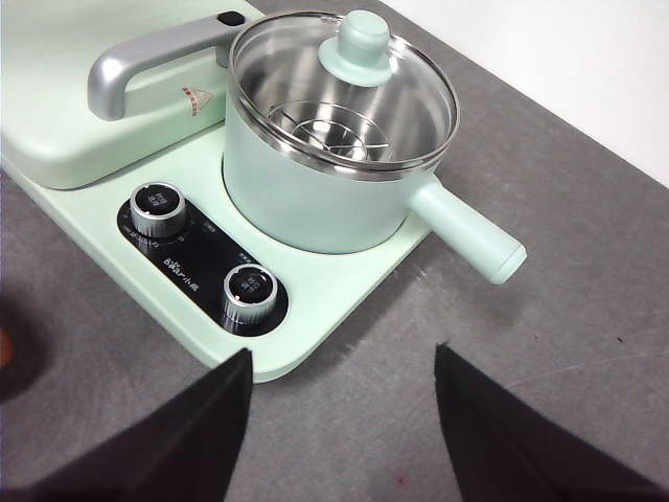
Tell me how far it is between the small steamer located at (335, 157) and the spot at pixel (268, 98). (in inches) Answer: About 4.3in
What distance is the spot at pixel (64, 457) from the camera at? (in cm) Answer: About 27.5cm
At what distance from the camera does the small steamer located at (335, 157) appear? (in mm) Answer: About 269mm
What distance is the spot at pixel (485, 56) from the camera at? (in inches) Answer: About 26.4in
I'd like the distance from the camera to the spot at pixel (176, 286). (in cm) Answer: About 29.4cm
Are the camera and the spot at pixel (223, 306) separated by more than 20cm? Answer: Yes
